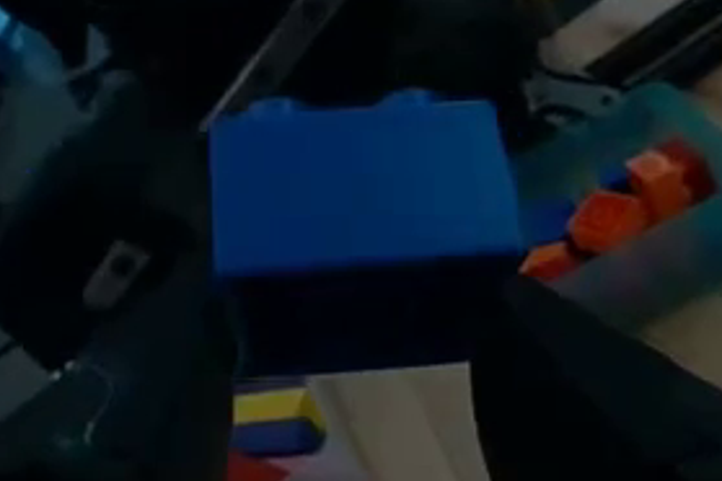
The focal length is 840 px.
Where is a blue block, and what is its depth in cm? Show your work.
Location: (363, 195)
Endpoints: (212, 251), (519, 219)
Apparent size = sqrt((519 - 212)^2 + (251 - 219)^2) = 309 px
Actual size ≈ 3.2 cm
Depth = focal length * actual size / apparent size = 840 * 3.2 / 309 = 8.7 cm
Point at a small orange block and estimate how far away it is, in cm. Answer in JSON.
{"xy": [555, 259], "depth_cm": 51.2}
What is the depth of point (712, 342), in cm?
45.7
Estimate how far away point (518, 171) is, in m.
0.581
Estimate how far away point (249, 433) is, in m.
0.562
